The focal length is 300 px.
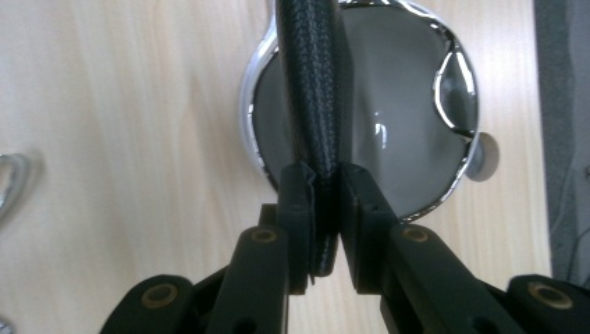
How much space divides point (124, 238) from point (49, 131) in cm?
8.9

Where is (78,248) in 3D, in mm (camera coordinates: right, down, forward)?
(-155, 59, 215)

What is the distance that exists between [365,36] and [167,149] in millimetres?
181

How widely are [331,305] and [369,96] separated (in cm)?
19.0

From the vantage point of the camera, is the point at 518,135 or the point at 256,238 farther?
the point at 518,135

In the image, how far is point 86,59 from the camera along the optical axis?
206mm

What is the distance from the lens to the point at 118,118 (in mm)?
215

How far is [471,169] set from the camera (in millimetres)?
302

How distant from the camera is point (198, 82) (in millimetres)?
226

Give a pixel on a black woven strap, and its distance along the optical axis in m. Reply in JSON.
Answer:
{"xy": [313, 89], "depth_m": 0.095}

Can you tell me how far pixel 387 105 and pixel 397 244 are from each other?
0.219 metres

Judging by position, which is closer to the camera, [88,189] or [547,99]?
[88,189]

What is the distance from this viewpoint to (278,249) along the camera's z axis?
0.065 m

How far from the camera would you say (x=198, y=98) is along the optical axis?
22.8cm

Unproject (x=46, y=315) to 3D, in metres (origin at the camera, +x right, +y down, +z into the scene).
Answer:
(-0.176, 0.106, 0.214)

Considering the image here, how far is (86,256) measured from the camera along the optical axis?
21.7cm

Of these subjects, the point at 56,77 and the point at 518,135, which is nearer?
the point at 56,77

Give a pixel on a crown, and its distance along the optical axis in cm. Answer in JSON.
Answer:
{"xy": [487, 162], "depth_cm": 30.7}

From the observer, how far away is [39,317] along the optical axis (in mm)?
212
